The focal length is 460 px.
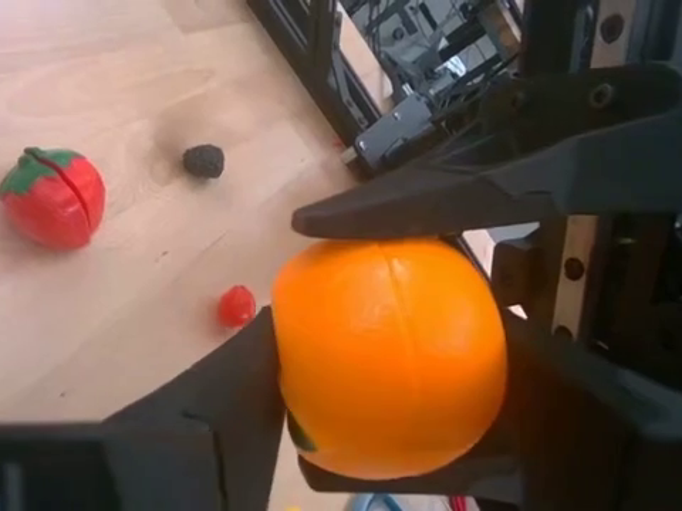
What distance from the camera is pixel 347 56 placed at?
0.484 meters

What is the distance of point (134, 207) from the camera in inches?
10.80

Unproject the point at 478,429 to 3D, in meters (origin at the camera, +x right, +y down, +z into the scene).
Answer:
(0.026, 0.033, 0.087)

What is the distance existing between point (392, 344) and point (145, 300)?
0.215 meters

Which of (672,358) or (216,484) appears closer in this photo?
(216,484)

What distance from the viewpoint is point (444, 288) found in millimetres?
88

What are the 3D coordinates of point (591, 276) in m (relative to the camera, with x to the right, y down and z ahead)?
(0.066, 0.005, 0.123)

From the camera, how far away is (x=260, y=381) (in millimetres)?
81

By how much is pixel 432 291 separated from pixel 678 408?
0.040m

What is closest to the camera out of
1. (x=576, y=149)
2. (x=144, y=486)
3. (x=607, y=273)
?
(x=144, y=486)

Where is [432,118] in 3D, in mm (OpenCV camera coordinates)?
(88, -132, 444)

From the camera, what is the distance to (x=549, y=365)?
0.074 meters

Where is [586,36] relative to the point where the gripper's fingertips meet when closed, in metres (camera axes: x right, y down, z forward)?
(0.058, -0.078, 0.016)

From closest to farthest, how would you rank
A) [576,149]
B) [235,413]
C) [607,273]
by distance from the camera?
[235,413] < [576,149] < [607,273]

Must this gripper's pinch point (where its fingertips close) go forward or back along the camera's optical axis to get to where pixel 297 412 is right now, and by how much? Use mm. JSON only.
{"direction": "back", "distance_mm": 23}

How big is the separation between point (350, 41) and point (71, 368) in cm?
42.8

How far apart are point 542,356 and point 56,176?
215 mm

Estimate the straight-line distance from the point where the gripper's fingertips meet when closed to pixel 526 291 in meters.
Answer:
0.063

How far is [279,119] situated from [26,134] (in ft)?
0.675

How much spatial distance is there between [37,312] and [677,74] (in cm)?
25.5

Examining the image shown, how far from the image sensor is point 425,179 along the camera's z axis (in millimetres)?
98

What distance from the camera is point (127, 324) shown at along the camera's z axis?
247mm

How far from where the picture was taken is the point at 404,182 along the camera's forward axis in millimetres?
98

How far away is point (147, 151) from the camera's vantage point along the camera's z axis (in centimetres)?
29.3

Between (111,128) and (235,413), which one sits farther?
(111,128)

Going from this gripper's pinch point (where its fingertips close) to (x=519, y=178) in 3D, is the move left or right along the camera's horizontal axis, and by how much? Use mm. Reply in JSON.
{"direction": "right", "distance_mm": 27}

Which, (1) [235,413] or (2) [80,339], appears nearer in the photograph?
(1) [235,413]
